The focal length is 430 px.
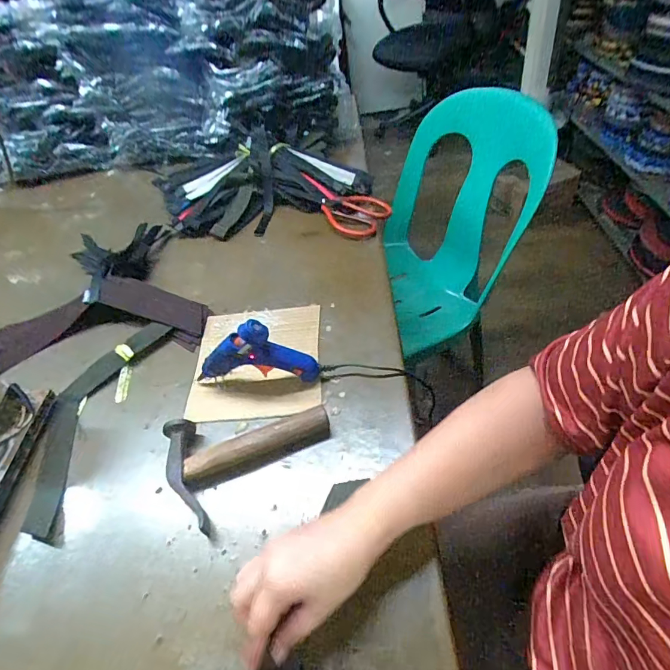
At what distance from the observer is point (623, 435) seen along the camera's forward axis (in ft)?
0.964

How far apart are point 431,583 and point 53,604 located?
0.326 metres

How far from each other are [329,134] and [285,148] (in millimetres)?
189

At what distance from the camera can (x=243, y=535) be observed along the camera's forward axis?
398mm

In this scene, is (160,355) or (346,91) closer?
(160,355)

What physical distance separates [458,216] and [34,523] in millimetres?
1396

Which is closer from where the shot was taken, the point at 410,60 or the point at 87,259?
the point at 87,259

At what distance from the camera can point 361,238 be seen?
2.256ft

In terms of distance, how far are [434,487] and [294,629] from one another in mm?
149

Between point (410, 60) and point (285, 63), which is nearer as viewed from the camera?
point (285, 63)

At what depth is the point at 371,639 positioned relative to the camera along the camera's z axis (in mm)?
336

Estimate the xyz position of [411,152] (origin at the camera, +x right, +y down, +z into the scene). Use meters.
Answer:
(0.218, -0.520, 1.232)

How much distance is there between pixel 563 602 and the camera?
369 mm

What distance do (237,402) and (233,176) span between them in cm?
42.2

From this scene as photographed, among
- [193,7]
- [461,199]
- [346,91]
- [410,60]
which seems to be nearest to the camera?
[193,7]

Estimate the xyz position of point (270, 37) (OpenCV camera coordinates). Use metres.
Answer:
(-0.100, -0.456, 0.662)

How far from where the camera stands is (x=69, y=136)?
34.30 inches

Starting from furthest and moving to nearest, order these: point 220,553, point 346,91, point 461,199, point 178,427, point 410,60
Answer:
point 410,60, point 461,199, point 346,91, point 178,427, point 220,553

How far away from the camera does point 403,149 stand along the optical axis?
7.061 feet

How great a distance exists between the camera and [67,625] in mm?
367

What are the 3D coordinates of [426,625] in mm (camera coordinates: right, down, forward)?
(72, 228, 339)

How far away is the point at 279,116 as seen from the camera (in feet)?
2.563

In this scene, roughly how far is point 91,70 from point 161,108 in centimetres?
12.4
